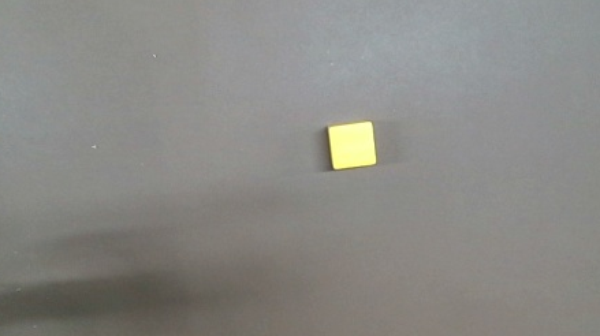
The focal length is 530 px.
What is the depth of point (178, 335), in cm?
70.4
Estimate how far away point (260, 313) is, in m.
0.698
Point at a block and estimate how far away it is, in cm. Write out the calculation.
Position in the image: (353, 144)
Edge pixels: (349, 123), (355, 167)
Span in pixels = sqrt((355 - 349)^2 + (167 - 123)^2) = 44 px
True span ≈ 5.4 cm
Distance from the camera = focal length * true span / span in pixels = 530 * 5.4 / 44 = 65.0 cm
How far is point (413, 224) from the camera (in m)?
0.676
